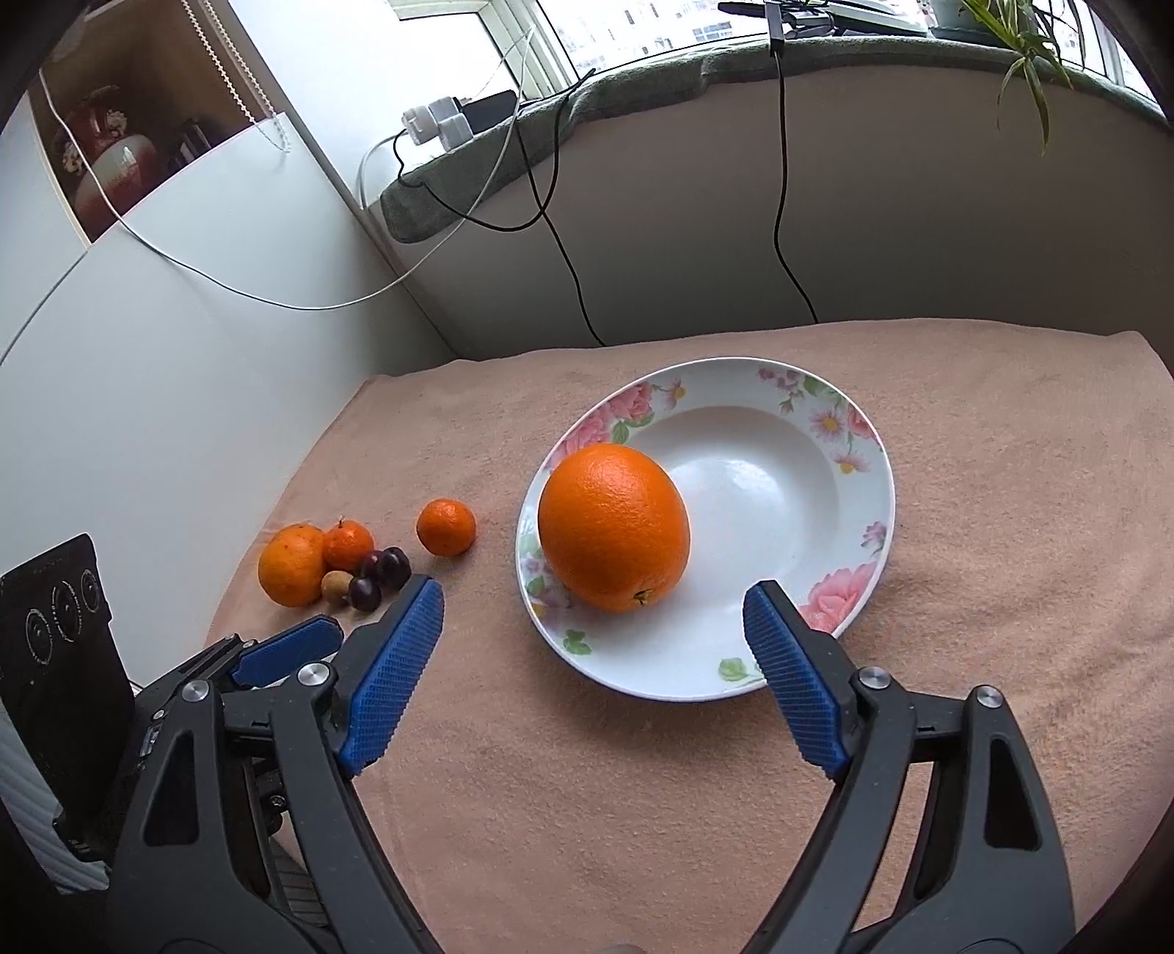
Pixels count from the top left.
Would a camera move just long enough to touch the large orange located at (613, 521) be too short to touch the small orange fruit located at (446, 525)?
Answer: yes
Would the centre of the photo get closer to the white flowered plate located at (780, 472) if the white flowered plate located at (780, 472) were nudged slightly rightward?
Answer: no
